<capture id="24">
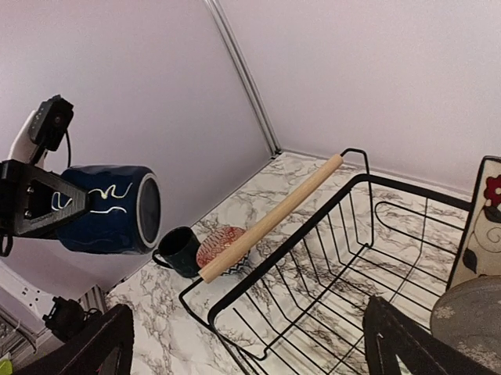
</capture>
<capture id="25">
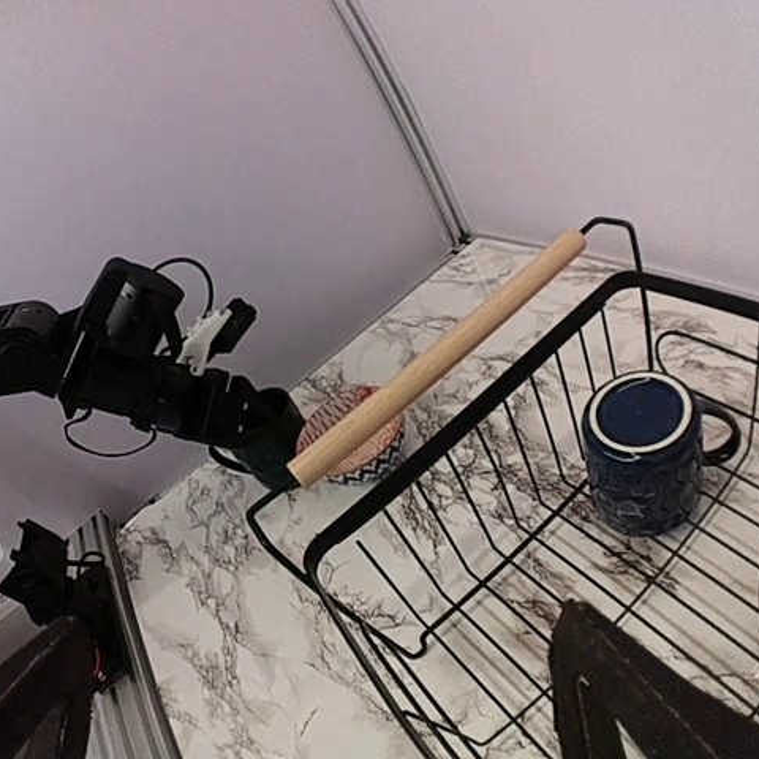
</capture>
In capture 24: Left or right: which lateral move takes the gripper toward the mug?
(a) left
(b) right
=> (a) left
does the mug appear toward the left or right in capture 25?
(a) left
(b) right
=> (b) right
